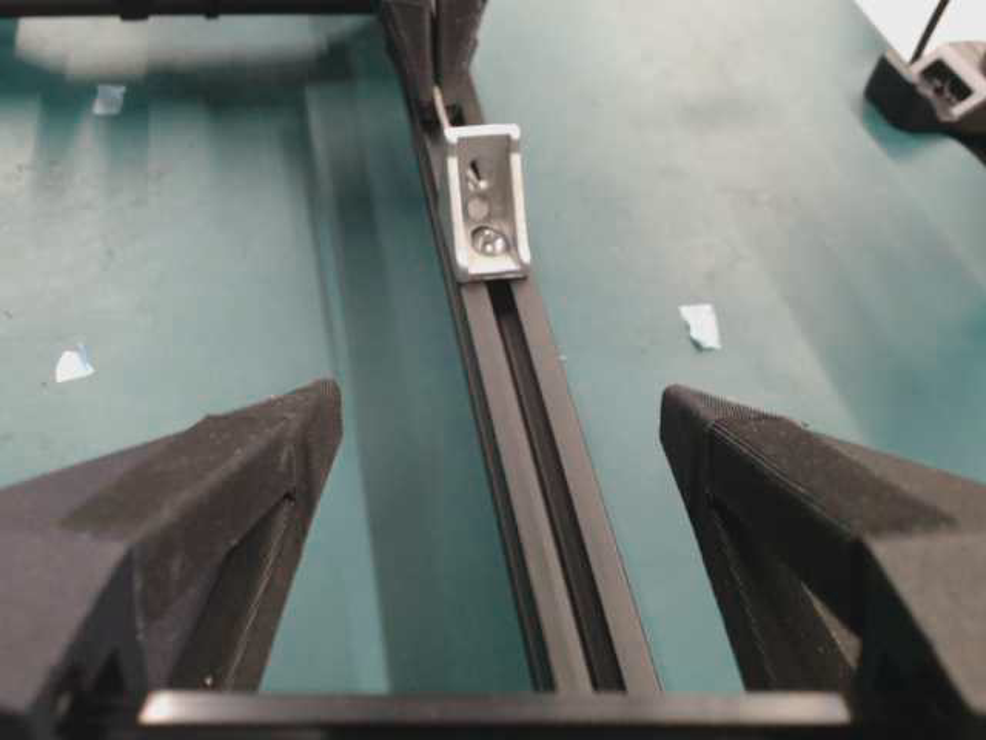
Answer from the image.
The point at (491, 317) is 36mm above the tabletop.
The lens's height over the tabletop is 205mm.
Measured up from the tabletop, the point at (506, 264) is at 39mm.
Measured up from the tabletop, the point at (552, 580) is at 35mm.
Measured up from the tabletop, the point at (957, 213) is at 0mm.
